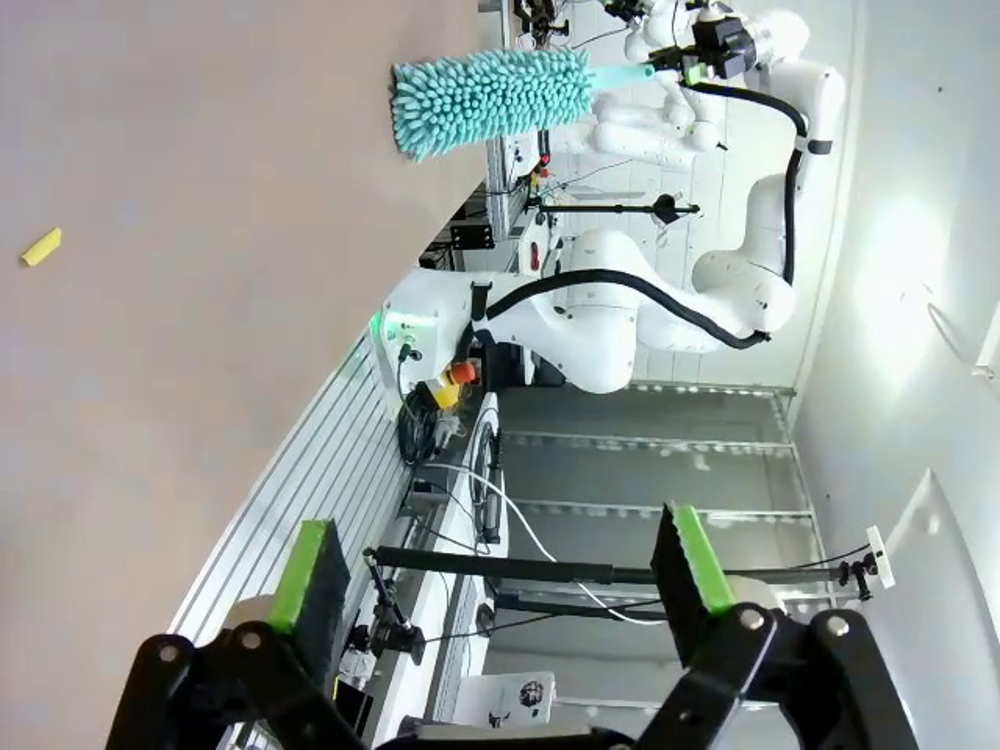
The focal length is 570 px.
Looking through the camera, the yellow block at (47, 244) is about 173 mm away.
